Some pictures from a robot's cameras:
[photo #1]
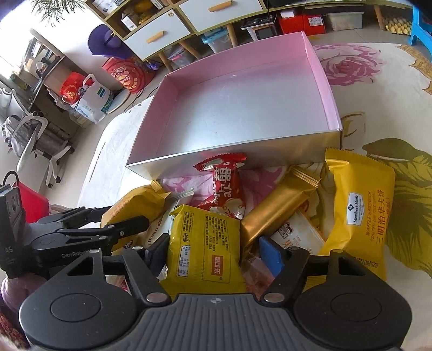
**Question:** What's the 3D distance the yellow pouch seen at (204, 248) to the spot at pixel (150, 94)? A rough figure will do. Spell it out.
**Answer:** One hundred twenty-five centimetres.

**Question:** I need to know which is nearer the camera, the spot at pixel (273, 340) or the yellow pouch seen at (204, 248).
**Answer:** The spot at pixel (273, 340).

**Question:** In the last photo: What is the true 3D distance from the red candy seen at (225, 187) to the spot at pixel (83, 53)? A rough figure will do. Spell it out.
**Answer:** One hundred eighty-three centimetres.

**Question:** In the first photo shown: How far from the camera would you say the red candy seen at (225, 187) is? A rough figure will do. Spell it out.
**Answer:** Eighteen centimetres.

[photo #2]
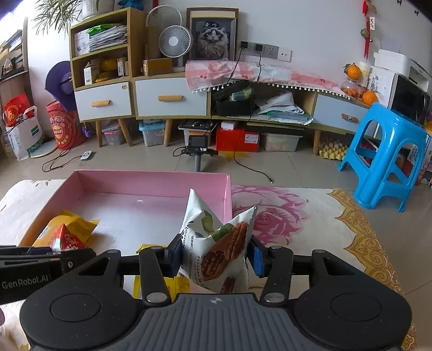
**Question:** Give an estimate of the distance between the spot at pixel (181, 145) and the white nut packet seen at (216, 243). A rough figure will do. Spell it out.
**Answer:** One hundred five centimetres.

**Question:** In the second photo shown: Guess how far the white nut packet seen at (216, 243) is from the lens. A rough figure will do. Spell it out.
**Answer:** Eleven centimetres.

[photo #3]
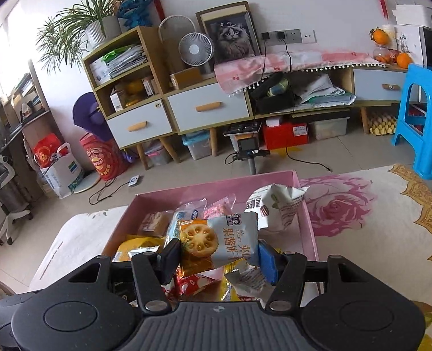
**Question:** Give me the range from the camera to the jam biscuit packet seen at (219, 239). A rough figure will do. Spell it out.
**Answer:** Thirteen centimetres.

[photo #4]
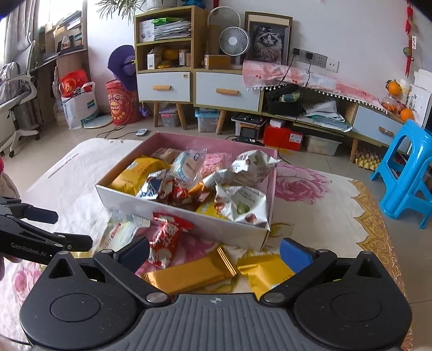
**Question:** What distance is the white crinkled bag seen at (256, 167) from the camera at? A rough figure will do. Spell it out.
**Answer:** Thirty-one centimetres.

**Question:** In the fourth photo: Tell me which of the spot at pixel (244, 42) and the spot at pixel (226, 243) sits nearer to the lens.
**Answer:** The spot at pixel (226, 243).

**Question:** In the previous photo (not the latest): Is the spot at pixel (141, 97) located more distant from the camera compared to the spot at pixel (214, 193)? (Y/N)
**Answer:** Y.

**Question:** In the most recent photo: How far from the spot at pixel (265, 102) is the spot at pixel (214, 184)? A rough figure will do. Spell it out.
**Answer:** Ninety-two centimetres.

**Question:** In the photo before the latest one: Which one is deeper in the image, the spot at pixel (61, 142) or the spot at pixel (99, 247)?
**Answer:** The spot at pixel (61, 142).

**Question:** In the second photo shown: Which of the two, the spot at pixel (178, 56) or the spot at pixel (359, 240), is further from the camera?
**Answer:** The spot at pixel (178, 56).

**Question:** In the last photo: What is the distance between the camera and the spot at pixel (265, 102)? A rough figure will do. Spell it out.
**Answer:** One hundred centimetres.

